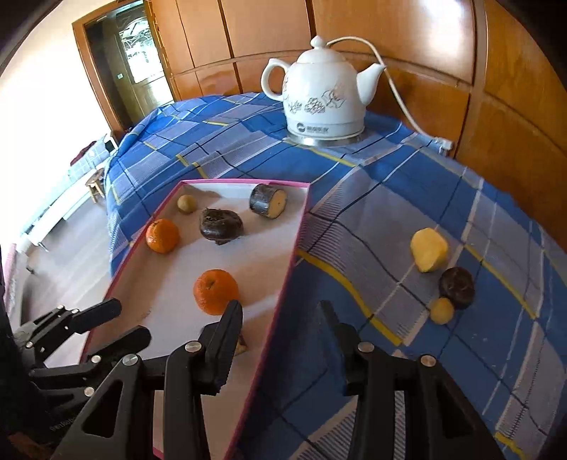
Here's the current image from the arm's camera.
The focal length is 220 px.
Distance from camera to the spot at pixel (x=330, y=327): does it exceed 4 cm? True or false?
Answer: True.
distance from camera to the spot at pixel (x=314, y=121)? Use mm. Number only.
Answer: 307
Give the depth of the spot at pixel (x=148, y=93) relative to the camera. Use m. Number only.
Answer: 2.697
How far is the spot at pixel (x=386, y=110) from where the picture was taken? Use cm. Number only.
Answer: 37.3
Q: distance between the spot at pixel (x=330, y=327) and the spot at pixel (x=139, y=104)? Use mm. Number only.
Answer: 4538
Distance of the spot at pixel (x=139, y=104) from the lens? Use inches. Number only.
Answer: 107.3
